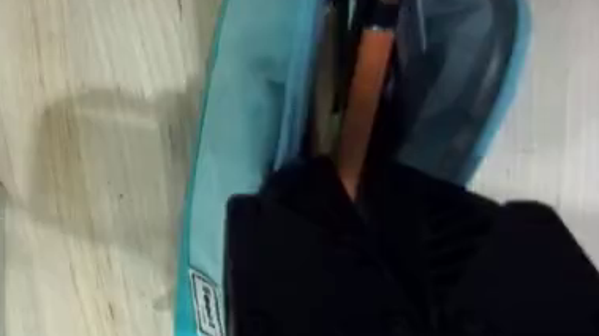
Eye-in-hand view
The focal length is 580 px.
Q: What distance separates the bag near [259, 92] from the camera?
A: The bag near [259, 92] sits about 20cm away.
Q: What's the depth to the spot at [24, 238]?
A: 28cm from the camera.
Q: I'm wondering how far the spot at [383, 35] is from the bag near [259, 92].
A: The distance is about 5cm.
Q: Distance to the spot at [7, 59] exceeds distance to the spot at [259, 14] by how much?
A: The gap is 4cm.
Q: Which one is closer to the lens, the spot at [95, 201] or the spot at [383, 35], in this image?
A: The spot at [383, 35] is nearer.
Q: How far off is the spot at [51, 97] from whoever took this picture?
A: It's 26cm away.
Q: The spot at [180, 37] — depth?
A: It's about 26cm away.
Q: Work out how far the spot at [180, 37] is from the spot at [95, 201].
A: Approximately 9cm.
